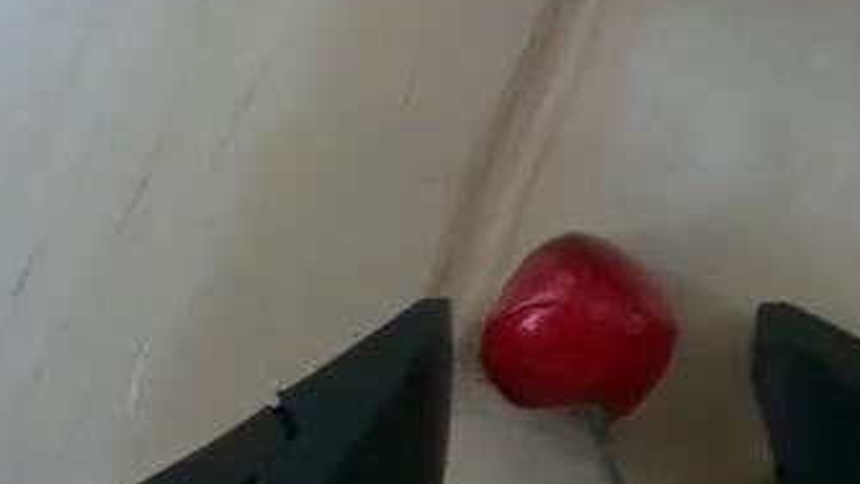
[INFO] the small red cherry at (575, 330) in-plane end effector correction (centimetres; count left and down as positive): [0.5, -0.8]
